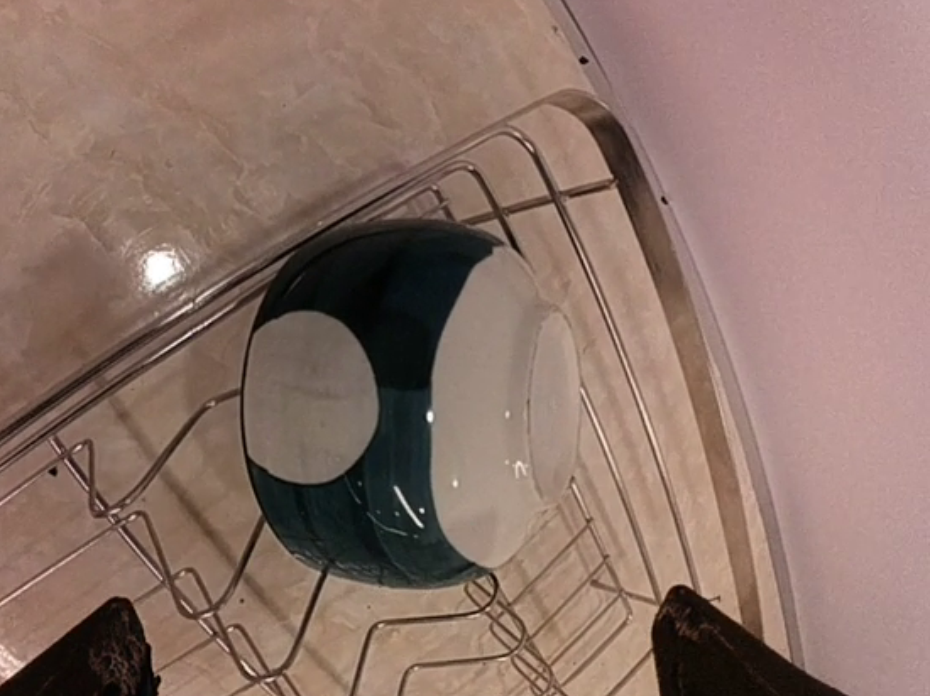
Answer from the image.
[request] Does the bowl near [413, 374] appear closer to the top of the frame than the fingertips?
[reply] Yes
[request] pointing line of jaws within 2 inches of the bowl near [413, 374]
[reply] Yes
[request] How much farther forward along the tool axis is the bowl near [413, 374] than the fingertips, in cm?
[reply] 4.8
